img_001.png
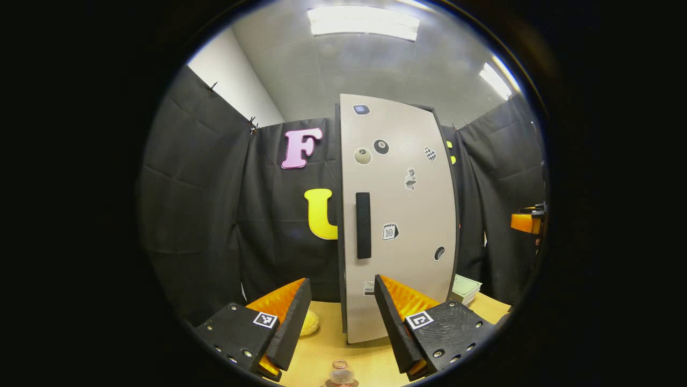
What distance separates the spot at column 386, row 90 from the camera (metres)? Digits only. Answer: 2.15
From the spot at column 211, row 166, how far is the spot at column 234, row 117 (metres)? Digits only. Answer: 0.63
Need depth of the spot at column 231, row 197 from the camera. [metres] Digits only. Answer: 1.15
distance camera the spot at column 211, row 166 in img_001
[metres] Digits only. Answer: 0.99
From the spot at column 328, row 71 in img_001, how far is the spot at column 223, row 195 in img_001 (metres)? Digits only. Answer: 2.38
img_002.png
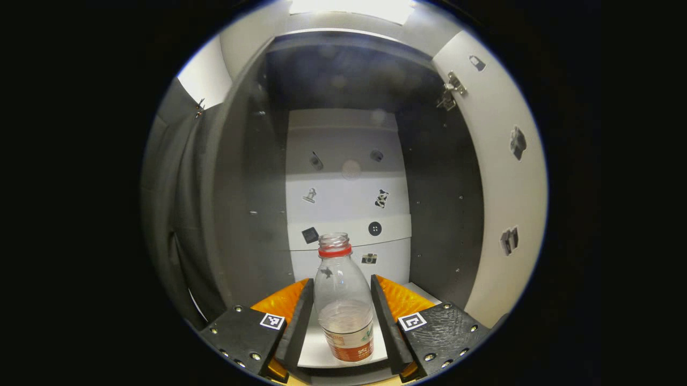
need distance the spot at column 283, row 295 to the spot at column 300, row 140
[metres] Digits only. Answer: 0.43
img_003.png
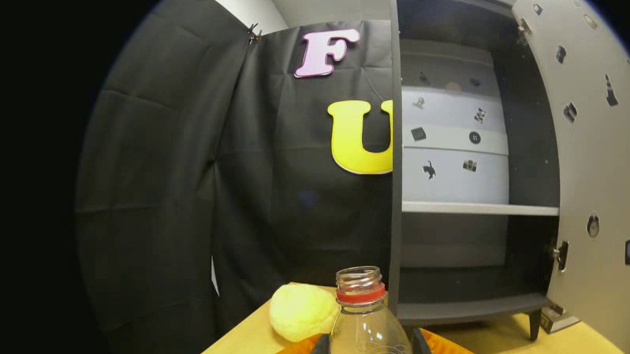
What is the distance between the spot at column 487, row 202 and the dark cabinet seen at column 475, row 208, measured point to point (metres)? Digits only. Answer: 0.33
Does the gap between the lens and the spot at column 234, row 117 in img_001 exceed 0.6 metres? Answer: yes
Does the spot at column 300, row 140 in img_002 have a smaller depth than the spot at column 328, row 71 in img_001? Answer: yes
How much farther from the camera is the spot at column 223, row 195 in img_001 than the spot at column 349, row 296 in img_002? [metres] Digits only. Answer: 0.96
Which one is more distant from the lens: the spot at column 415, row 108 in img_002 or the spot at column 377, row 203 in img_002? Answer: spot at column 377, row 203 in img_002
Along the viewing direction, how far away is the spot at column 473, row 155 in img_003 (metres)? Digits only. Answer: 0.61
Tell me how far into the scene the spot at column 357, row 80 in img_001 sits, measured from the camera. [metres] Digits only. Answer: 2.05
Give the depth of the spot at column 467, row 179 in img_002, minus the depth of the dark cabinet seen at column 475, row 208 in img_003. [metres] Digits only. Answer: -0.12
